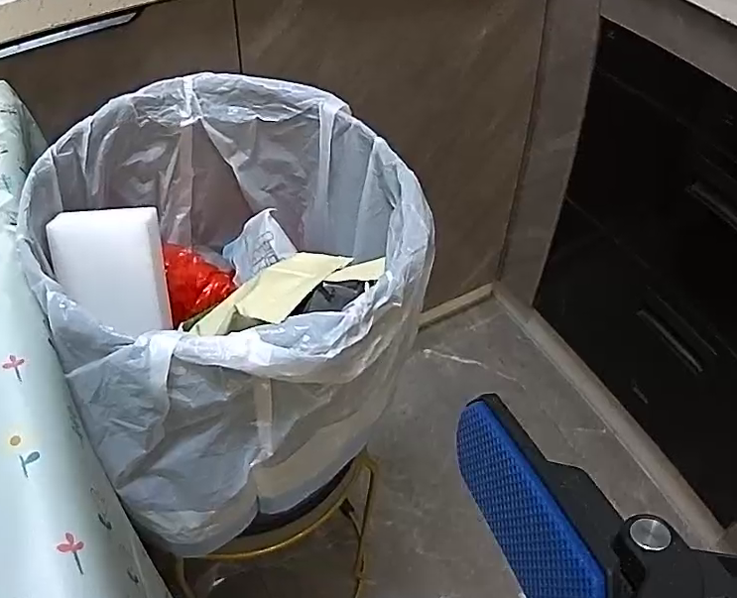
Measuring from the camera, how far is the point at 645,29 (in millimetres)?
723

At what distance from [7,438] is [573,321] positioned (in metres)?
1.039

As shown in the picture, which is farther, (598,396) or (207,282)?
(598,396)

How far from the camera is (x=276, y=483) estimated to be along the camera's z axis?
0.347 metres

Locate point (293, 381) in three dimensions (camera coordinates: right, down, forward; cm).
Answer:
(-3.5, 3.9, 28.7)

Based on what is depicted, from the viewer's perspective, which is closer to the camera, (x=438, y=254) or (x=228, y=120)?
(x=228, y=120)

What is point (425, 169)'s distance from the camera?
923mm

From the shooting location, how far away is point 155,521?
31.9 cm

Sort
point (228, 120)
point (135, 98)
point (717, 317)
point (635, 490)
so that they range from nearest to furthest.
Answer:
point (135, 98) → point (228, 120) → point (717, 317) → point (635, 490)

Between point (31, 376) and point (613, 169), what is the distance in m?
0.872

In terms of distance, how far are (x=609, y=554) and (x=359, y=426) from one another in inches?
12.55

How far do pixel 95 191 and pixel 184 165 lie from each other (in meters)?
0.079

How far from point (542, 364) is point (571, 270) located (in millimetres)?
227

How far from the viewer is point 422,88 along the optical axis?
0.815 meters

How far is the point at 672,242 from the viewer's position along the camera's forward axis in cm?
84.2

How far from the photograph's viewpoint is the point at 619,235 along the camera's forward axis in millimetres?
935

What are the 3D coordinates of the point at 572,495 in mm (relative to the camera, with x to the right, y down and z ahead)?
(34, 31, 91)

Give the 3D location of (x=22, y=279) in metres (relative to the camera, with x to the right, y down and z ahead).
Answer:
(-0.182, -0.008, 0.289)

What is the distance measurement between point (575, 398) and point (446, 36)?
0.724 meters

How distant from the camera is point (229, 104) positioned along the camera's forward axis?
430mm

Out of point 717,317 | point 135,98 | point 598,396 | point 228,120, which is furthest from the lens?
point 598,396

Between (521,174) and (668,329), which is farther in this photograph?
(521,174)

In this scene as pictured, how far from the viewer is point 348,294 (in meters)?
0.342
